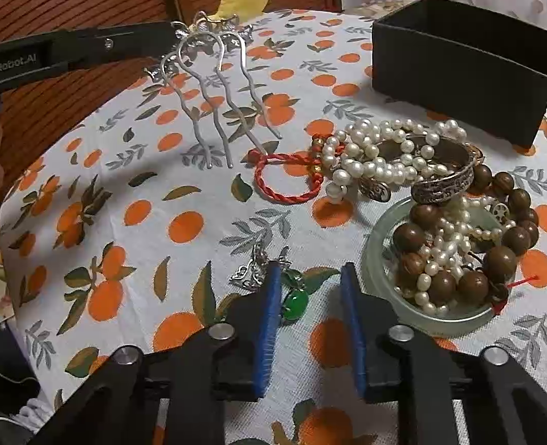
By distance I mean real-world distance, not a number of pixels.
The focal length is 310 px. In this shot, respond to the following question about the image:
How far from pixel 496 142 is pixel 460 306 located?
125 millimetres

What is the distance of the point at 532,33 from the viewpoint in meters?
0.165

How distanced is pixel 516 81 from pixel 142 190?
0.246 m

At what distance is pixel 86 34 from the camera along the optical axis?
9.5 centimetres

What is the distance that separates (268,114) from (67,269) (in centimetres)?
17.7

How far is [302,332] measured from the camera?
125mm

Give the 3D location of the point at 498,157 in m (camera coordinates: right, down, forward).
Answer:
(0.139, -0.038, 0.156)

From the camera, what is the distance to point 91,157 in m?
0.240

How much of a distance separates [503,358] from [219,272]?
0.124 meters

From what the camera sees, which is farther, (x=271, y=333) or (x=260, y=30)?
(x=260, y=30)

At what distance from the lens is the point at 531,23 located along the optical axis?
1.084m

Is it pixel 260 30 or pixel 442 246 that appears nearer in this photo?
pixel 442 246

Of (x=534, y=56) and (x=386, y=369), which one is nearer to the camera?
(x=386, y=369)

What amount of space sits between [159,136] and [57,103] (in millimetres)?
609

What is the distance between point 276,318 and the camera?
0.328 feet

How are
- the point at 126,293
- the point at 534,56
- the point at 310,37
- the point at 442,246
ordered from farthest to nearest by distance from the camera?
the point at 310,37 > the point at 534,56 > the point at 126,293 > the point at 442,246

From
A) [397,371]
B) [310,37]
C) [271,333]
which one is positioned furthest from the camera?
[310,37]

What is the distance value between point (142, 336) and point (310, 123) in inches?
6.56

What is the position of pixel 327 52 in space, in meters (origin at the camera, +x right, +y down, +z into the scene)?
(0.050, -0.166, 0.273)

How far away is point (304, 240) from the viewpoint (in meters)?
0.151

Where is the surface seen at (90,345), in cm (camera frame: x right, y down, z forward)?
(-9.7, 6.5, 13.6)

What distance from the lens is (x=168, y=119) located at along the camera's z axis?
0.811 ft

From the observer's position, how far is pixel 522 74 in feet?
0.402
